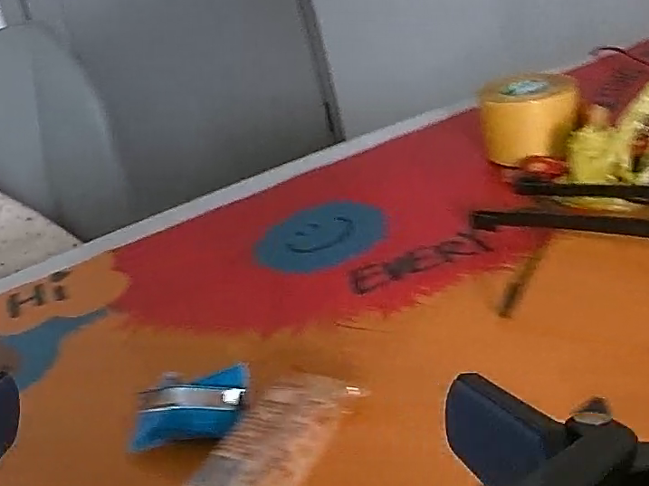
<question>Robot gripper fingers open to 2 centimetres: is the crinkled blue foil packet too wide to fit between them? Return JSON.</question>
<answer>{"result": true}</answer>
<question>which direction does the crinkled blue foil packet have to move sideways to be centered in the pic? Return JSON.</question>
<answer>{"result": "right"}</answer>
